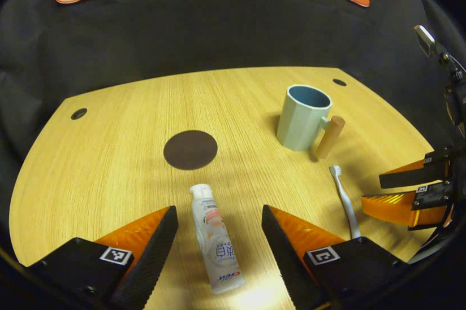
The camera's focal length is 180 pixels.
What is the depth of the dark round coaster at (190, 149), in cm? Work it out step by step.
Real size ≈ 8.8 cm
Opposite edges: (163, 150), (217, 150)
Size in the image = 217 - 163 = 54 px
Depth = focal length · real size / size in the image = 180 · 8.8 / 54 = 29.3 cm
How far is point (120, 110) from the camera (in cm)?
37.8
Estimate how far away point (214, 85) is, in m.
0.455
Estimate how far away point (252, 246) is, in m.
0.168
